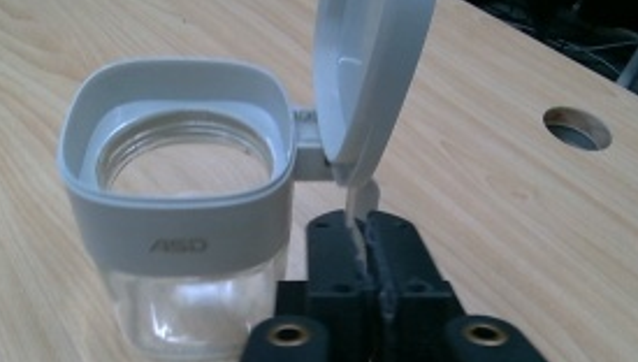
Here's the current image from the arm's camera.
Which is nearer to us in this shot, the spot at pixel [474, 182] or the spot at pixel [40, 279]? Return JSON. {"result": "spot at pixel [40, 279]"}
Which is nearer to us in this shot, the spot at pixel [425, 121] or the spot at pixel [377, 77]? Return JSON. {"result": "spot at pixel [377, 77]"}
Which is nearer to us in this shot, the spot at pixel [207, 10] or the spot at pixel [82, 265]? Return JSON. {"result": "spot at pixel [82, 265]"}
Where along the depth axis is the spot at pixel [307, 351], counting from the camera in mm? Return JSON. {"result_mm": 65}
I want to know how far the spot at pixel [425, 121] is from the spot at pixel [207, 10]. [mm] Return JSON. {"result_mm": 206}
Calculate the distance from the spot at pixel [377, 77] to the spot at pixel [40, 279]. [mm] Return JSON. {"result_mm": 197}
